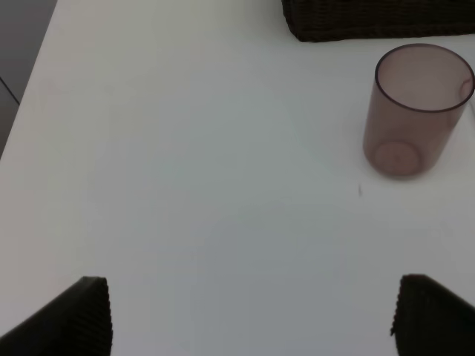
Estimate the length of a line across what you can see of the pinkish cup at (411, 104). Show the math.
True span ≈ 11.0 cm
Opposite edges: (376, 171), (442, 47)
Span in the image = √((442 − 376)² + (171 − 47)²) = 140 px
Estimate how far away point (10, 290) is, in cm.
36.3
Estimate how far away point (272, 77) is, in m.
0.468
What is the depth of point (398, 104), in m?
0.319
